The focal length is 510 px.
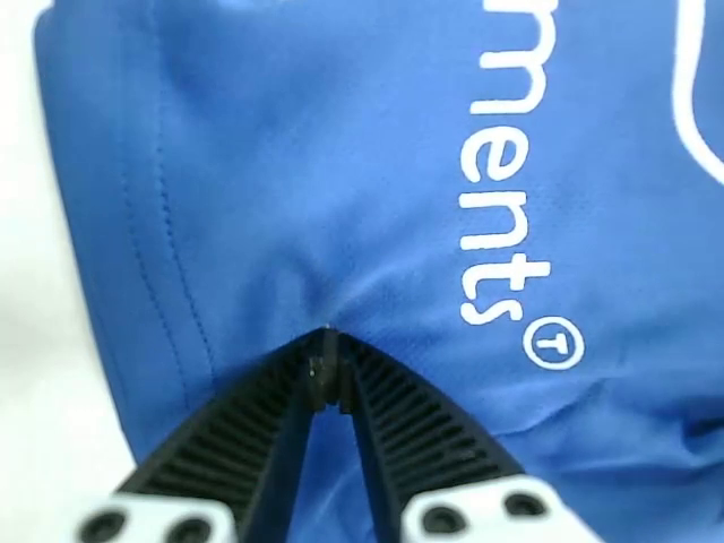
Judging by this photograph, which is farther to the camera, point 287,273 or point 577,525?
point 287,273

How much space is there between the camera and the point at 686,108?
0.394 ft

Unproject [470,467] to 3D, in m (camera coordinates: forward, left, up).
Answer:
(0.082, -0.019, -0.032)

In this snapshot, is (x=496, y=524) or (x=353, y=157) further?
(x=353, y=157)

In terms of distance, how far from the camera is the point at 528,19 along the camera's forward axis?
11.3 centimetres

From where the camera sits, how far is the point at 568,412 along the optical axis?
0.14 meters

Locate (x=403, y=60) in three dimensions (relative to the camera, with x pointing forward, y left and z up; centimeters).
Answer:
(11.3, -1.1, 4.5)

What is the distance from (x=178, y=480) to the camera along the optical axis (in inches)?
3.23

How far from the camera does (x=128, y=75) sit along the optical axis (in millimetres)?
106

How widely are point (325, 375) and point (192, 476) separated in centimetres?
3.9

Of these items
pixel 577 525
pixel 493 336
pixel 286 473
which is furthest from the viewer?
pixel 493 336

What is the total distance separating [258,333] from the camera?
12.6 centimetres

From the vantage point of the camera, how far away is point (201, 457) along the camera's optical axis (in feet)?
0.28

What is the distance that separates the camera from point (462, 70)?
116 millimetres

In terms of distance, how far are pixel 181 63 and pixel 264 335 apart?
63mm

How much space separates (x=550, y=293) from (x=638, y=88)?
0.05 m

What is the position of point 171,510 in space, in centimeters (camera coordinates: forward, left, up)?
(7.2, 2.5, -3.4)

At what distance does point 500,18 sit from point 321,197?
0.06 metres

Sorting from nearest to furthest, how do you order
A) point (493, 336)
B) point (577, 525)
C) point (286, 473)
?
1. point (577, 525)
2. point (286, 473)
3. point (493, 336)

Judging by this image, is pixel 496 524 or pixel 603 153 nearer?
pixel 496 524

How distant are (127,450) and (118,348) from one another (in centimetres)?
3.2

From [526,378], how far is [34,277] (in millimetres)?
126

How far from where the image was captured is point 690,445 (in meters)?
0.15
